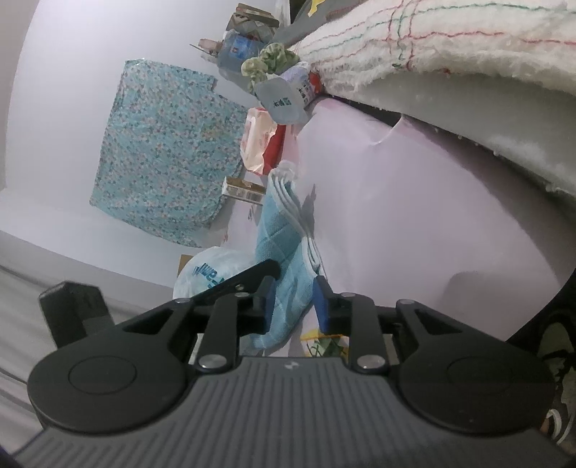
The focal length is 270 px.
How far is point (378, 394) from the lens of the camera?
0.144 feet

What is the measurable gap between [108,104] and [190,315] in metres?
2.122

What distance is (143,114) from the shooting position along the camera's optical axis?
5.131 feet

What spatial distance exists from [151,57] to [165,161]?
0.794 meters

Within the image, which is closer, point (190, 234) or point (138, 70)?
point (138, 70)

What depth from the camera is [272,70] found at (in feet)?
0.911

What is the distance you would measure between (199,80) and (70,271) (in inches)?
70.19

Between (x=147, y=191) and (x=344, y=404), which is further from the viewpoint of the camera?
(x=147, y=191)

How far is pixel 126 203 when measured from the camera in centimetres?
180.2

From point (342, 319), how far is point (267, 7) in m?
2.013

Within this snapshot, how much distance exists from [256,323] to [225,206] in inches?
76.12

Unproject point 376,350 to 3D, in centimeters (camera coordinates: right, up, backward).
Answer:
(2.2, -3.3, -6.2)

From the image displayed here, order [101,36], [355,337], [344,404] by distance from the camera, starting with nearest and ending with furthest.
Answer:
[344,404] < [355,337] < [101,36]

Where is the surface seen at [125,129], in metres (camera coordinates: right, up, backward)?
(-1.220, 0.704, -1.578)

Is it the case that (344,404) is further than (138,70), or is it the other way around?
(138,70)

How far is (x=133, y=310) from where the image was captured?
1699 mm

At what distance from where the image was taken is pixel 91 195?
67.38 inches

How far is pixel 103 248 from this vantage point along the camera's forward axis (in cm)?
177.3

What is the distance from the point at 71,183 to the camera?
1.620 metres

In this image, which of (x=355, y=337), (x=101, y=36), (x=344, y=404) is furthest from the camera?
(x=101, y=36)

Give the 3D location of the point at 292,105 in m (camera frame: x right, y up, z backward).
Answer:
(0.000, 0.134, -0.278)

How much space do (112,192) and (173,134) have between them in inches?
27.37

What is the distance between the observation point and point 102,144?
62.19 inches
